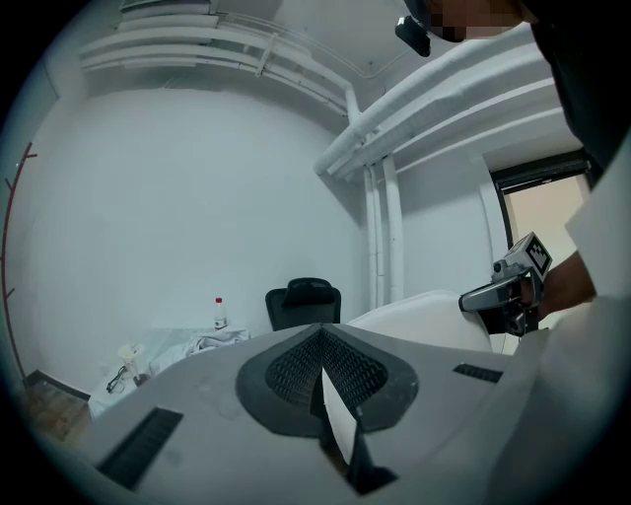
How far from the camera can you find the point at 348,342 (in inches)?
3.08

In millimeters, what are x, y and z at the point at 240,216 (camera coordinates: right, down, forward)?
(-468, -219, 842)

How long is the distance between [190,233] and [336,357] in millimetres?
948

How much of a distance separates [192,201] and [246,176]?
38.2cm

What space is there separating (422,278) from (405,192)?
2.167ft

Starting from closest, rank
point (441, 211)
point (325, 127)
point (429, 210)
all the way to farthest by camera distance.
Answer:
point (441, 211), point (429, 210), point (325, 127)

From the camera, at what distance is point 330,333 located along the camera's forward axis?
0.305 feet

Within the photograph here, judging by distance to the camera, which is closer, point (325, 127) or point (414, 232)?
point (414, 232)

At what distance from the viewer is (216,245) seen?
0.757m

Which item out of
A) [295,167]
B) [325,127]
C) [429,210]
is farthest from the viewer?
[325,127]

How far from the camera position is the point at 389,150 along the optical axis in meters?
0.854

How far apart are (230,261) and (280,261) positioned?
31.2 centimetres

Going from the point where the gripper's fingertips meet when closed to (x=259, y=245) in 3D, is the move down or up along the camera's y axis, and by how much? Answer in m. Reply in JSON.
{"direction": "up", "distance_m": 0.097}

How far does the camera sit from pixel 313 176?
1168 millimetres

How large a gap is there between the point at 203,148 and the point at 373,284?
1487mm

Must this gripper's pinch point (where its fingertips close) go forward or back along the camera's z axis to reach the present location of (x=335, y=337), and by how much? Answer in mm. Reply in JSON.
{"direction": "back", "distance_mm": 22}

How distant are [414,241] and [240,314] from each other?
4.098ft

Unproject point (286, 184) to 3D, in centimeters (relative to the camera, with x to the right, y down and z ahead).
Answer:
(-22.0, -49.6, 102.9)

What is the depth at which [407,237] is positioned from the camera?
0.999 metres

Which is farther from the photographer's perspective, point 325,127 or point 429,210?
point 325,127

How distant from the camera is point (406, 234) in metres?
1.007

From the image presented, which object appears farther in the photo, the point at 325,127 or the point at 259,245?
the point at 325,127

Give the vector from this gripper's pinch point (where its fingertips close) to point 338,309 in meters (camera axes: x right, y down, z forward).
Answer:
(0.147, 0.343, 0.873)

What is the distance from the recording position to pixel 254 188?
902 millimetres

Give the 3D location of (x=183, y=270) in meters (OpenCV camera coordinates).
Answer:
(-0.720, 0.102, 0.648)

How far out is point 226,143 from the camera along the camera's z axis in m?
0.804

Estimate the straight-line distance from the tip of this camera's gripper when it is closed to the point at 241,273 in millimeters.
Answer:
843
